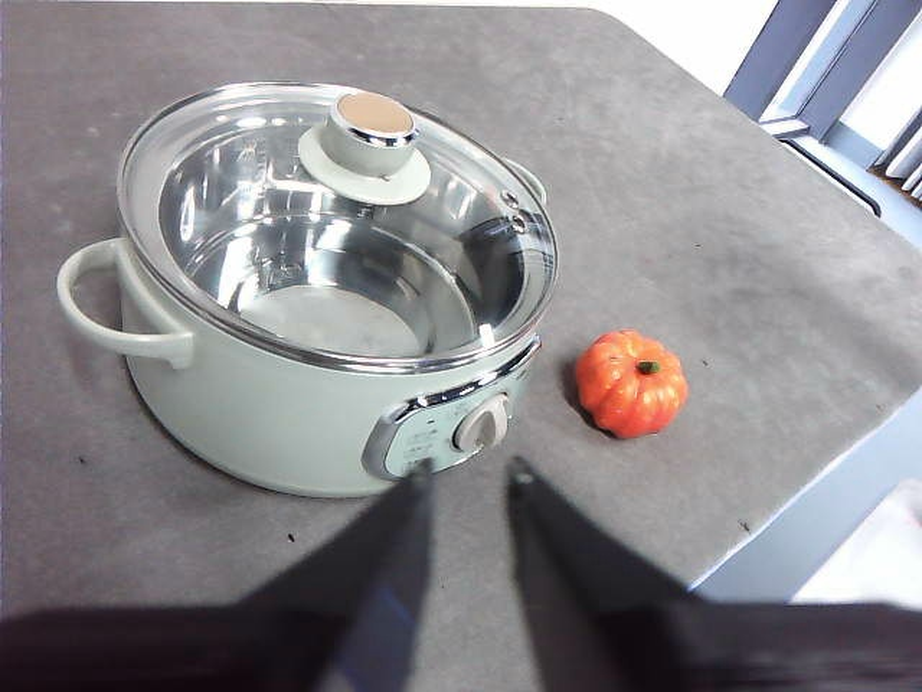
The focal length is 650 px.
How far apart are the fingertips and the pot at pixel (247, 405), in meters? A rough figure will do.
I'd put it at 0.21 meters.

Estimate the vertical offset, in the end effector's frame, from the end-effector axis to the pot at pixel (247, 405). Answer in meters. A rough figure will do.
The gripper should go 0.07 meters down.

